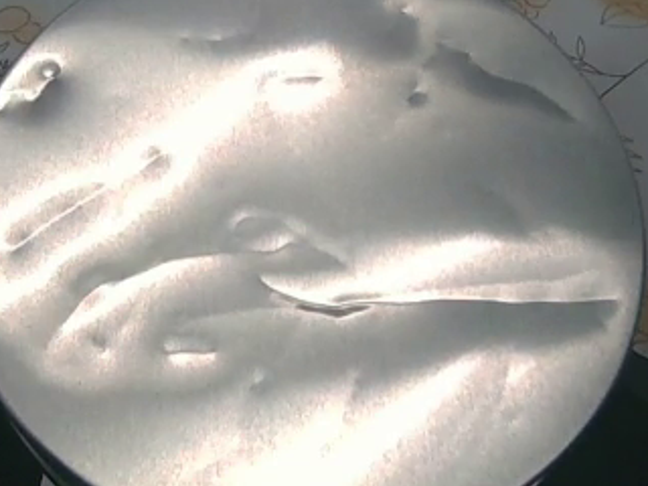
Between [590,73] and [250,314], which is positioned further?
[590,73]

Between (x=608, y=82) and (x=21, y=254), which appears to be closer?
(x=21, y=254)

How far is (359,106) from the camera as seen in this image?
9.9 cm

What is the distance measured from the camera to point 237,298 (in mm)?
87

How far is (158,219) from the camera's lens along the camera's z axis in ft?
0.297

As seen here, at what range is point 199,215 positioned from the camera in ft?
0.299

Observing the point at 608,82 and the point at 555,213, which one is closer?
the point at 555,213

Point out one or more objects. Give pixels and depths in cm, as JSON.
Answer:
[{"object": "round silver tin", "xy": [300, 268], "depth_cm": 8.9}]

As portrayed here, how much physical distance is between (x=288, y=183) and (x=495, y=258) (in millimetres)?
25

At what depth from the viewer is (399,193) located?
0.094 metres

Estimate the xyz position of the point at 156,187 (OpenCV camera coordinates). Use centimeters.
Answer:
(-2.0, -0.7, 9.2)

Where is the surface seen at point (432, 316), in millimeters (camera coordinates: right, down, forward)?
(12, 8, 88)

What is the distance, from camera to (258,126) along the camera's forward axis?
9.7 centimetres

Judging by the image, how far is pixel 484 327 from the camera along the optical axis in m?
0.088

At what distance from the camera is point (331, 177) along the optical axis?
94mm

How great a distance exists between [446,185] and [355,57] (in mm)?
21
